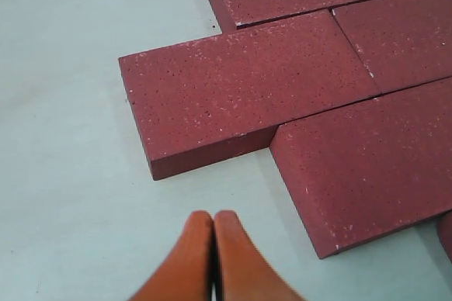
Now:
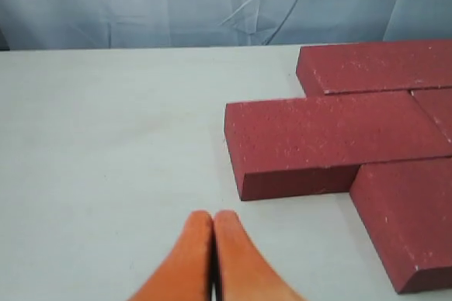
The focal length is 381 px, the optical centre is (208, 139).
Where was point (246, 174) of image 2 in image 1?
[153, 161]
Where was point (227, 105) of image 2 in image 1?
[121, 60]
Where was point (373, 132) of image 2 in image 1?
[292, 76]
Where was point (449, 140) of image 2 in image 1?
[371, 75]
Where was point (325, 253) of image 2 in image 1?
[247, 225]
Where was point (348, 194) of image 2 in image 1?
[268, 149]
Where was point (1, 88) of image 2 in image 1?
out of view
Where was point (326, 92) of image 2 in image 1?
[238, 24]
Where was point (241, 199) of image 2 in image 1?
[155, 179]
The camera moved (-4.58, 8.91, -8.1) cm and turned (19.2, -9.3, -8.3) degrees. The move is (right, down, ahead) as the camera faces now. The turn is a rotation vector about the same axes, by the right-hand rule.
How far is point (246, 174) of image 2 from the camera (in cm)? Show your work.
Same point in image 1: (153, 161)
Lens distortion: small
Without the rotation = (153, 161) rotated by (-19.2, 9.3, 8.3) degrees = (201, 291)
Shift in y = 291 - 174 = 117 px
Pixels from centre = 291 - 139 = 152 px
Depth = (focal length × move down - pixels from centre × move ahead) / shift = (381 × 8.91 - 152 × (-8.1)) / 117 = (3394.71 - (-1231.2)) / 117 = 4625.91 / 117 = 39.5 cm
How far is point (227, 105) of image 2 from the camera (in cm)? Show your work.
Same point in image 1: (121, 60)
Lens distortion: small
Without the rotation = (121, 60) rotated by (-19.2, 9.3, 8.3) degrees = (188, 182)
Shift in y = 182 - 105 = 77 px
Pixels from centre = 182 - 139 = 43 px
Depth = (focal length × move down - pixels from centre × move ahead) / shift = (381 × 8.91 - 43 × (-8.1)) / 77 = (3394.71 - (-348.3)) / 77 = 3743.01 / 77 = 48.6 cm
